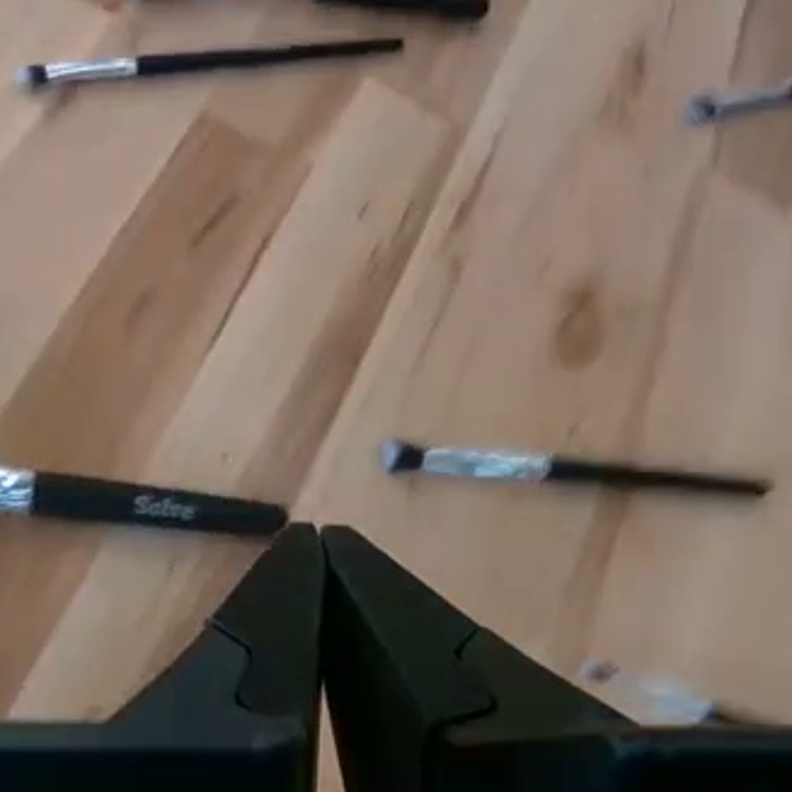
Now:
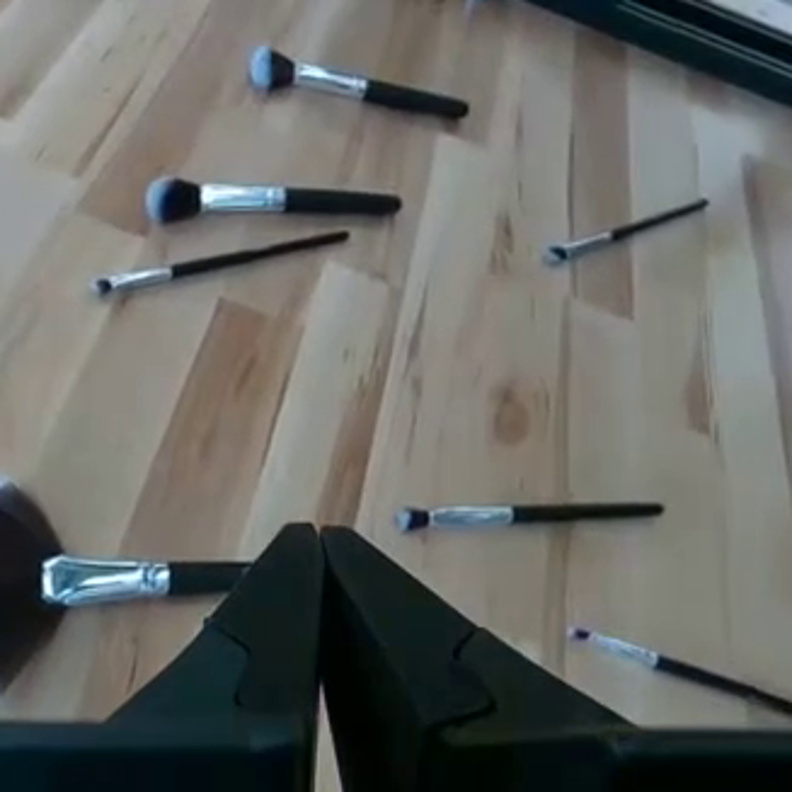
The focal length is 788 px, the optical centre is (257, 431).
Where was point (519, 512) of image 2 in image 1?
[559, 466]
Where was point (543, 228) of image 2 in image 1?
[692, 68]
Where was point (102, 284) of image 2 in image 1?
[35, 73]
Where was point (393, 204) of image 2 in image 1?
[477, 6]
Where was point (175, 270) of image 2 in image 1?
[143, 64]
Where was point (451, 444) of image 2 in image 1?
[486, 356]
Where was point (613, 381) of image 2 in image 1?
[742, 299]
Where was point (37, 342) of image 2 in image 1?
out of view
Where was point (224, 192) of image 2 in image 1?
out of view
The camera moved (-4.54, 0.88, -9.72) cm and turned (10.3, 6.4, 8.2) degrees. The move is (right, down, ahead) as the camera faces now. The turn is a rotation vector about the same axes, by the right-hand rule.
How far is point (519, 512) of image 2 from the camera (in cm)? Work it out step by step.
Same point in image 1: (559, 466)
Lens distortion: small
With the camera's turn undone = (559, 466) rotated by (-10.3, -6.4, -8.2) degrees = (479, 569)
Parallax in y = 569 − 512 = 57 px
Pixels from centre = 569 − 431 = 138 px
Depth = (focal length × move down − pixels from centre × move ahead) ÷ parallax = (788 × 0.88 − 138 × (-9.72)) ÷ 57 = (693.44 − (-1341.36)) ÷ 57 = 2034.8 ÷ 57 = 35.7 cm
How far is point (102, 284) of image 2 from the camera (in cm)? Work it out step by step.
Same point in image 1: (35, 73)
Lens distortion: small
With the camera's turn undone = (35, 73) rotated by (-10.3, -6.4, -8.2) degrees = (-86, 261)
Parallax in x = -86 − 102 = -188 px
Pixels from centre = -86 − 257 = -343 px
Depth = (focal length × move right − pixels from centre × move ahead) ÷ parallax = (788 × (-4.54) − (-343) × (-9.72)) ÷ (-188) = (-3577.52 − 3333.96) ÷ (-188) = -6911.48 ÷ (-188) = 36.8 cm
